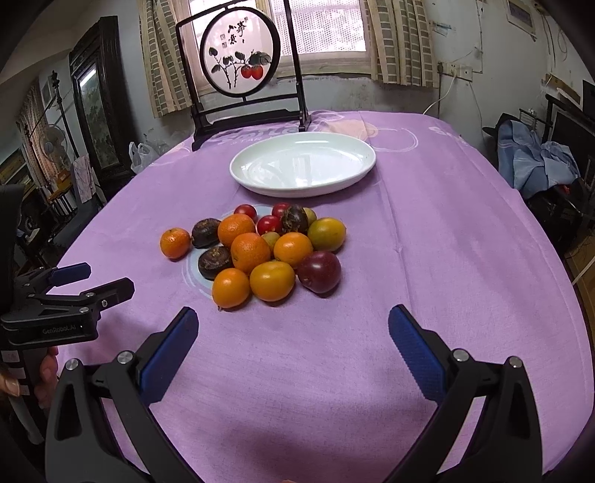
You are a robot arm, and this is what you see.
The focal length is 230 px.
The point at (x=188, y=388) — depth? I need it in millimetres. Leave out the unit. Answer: 149
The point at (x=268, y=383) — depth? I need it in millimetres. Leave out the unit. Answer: 151
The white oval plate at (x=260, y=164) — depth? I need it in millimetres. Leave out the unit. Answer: 427
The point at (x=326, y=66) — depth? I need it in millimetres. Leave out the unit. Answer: 915
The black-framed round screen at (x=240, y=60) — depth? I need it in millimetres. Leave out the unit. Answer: 473
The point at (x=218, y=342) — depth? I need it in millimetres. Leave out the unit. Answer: 182
